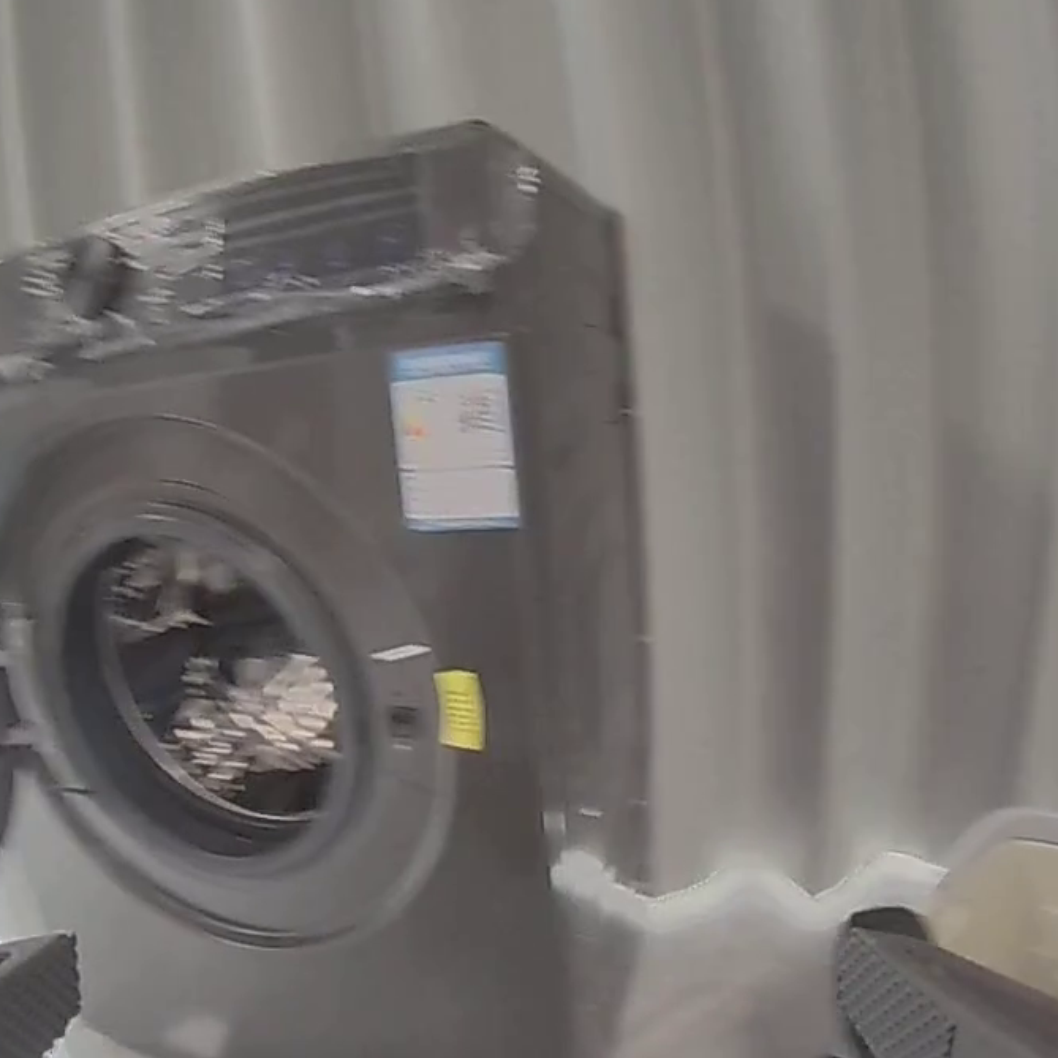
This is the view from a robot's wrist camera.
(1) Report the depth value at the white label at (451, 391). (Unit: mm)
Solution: 477 mm.
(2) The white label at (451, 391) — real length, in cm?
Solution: 10.8 cm.
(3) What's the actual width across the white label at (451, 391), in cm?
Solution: 7.2 cm.
